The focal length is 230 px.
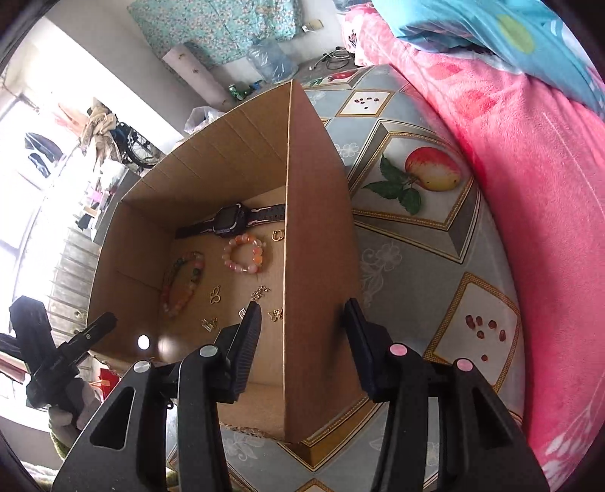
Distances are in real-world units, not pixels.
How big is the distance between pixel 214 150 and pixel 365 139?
0.17m

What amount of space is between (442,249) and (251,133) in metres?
0.20

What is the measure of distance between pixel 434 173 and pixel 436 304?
11.6 cm

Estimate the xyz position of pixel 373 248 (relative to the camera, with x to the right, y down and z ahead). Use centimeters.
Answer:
(6.1, -0.2, 18.9)

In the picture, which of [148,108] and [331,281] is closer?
[331,281]

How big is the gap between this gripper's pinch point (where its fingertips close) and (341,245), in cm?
5.2

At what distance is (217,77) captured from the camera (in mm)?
1553

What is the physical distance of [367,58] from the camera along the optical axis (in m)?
0.40

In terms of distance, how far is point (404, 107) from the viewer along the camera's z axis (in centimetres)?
22.9

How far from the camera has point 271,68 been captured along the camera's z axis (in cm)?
141.4

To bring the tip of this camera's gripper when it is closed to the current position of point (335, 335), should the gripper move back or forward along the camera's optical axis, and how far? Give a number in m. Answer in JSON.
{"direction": "back", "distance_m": 0.019}

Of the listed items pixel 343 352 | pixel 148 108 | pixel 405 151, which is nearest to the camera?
pixel 343 352

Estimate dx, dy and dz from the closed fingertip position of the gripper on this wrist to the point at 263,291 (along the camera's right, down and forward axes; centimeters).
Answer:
(-3.7, 0.4, 9.6)

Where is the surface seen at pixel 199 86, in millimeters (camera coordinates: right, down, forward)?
(-825, -1353, 1435)

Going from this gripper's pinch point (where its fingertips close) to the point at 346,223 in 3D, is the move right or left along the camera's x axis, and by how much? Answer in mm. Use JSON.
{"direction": "right", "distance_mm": 35}

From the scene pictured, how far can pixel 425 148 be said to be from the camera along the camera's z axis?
7.56 inches

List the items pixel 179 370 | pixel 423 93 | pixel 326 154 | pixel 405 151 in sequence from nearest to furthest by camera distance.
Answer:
pixel 179 370, pixel 326 154, pixel 405 151, pixel 423 93

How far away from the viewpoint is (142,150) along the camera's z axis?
1.70 metres

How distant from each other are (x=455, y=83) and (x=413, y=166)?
0.15 metres

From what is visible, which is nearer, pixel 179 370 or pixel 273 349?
pixel 179 370

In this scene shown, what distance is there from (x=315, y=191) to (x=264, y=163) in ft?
0.42

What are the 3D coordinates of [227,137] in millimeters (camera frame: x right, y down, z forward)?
(-71, -111, 202)

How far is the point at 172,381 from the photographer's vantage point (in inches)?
2.52

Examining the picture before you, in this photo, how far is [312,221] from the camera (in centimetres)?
11.9

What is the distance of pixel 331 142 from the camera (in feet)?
0.67

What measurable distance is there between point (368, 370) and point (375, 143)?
0.23 metres

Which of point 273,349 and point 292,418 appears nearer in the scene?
point 292,418
